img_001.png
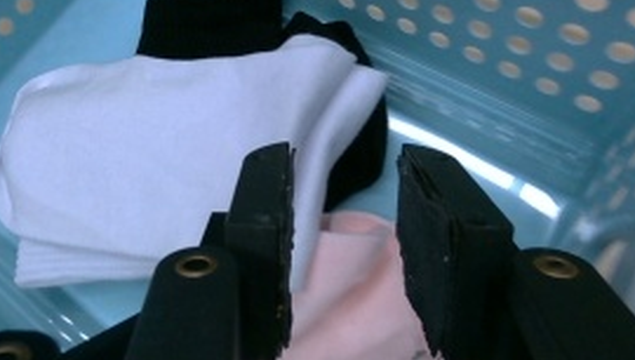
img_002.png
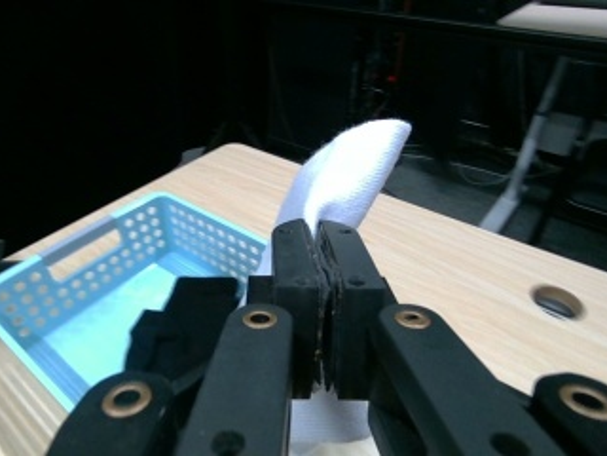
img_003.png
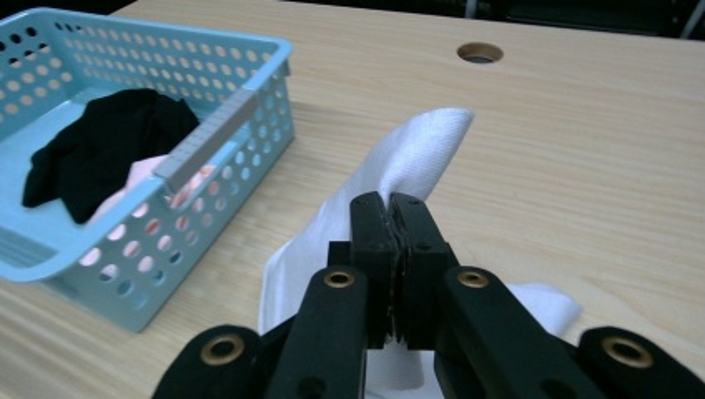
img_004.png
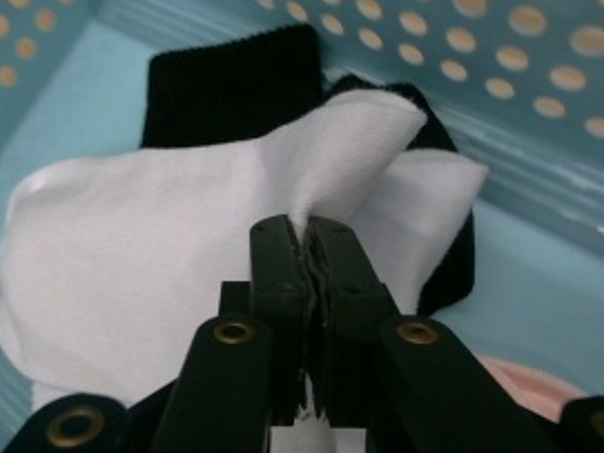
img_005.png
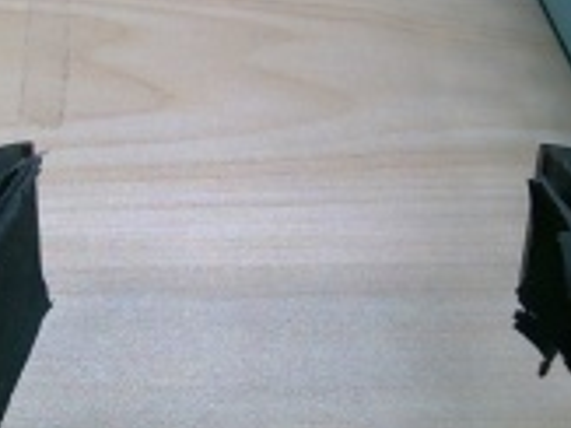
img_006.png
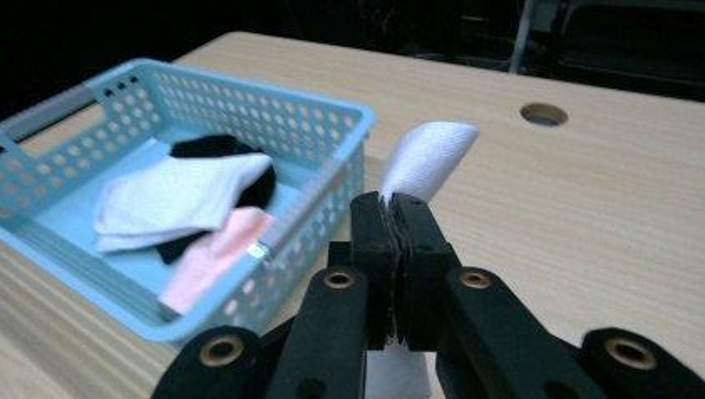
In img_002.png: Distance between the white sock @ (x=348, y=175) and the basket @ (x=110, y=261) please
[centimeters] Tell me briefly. About 37.2 centimeters, straight-line.
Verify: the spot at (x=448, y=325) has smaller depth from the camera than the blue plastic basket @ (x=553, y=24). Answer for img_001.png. yes
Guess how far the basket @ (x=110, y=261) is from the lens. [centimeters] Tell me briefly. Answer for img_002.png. 42.6 centimeters or so.
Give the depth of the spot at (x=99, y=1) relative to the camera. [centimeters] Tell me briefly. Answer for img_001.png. Close to 27.1 centimeters.
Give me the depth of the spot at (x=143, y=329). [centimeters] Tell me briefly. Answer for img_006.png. Depth: 16.6 centimeters.
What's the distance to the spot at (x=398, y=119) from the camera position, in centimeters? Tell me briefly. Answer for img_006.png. Around 42.1 centimeters.
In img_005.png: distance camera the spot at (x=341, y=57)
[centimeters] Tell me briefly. About 19.1 centimeters from the camera.
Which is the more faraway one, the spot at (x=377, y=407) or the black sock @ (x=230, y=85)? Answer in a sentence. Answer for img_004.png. It would be the black sock @ (x=230, y=85).
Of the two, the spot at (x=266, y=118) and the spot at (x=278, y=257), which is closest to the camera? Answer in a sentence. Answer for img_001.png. The spot at (x=278, y=257) is closer to the camera.
